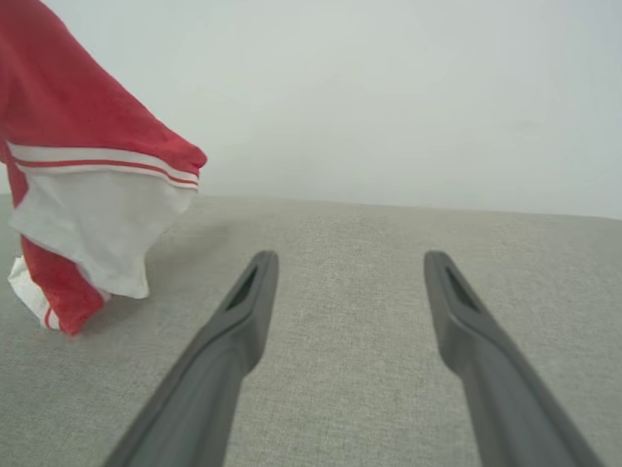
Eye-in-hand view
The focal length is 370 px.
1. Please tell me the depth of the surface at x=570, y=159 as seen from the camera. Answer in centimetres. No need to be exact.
Roughly 56 cm from the viewpoint.
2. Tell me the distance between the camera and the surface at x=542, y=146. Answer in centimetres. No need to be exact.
The depth is 56 cm.
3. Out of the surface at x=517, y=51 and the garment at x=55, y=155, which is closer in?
The closer one is the garment at x=55, y=155.
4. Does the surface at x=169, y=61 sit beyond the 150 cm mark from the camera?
nope
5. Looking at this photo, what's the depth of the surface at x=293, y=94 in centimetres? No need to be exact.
Close to 62 cm.
